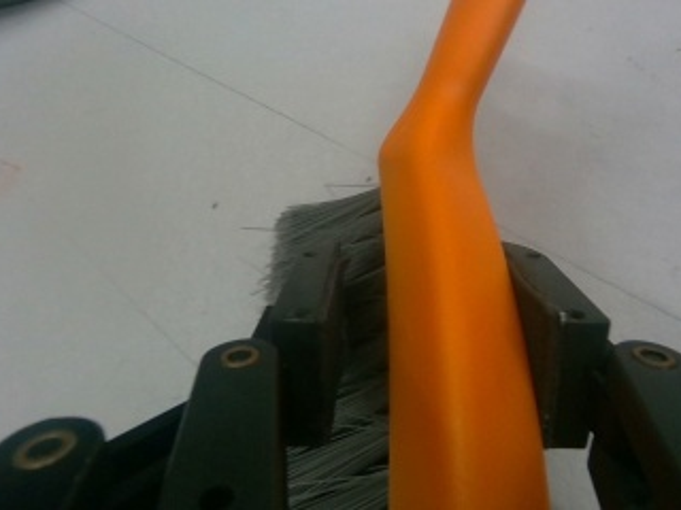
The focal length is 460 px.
The point at <375, 177> lies at roughly 17cm from the camera.
The orange handle @ <452, 319> sits 8cm from the camera.
The point at <577, 247> lies at roughly 14cm from the camera.
The range from the camera to the point at <411, 413> is 8cm.
Taking the point at <673, 307> as the reference, the point at <52, 88> is farther away by 13cm.
Measured from the camera, the point at <64, 253> is 19cm away.
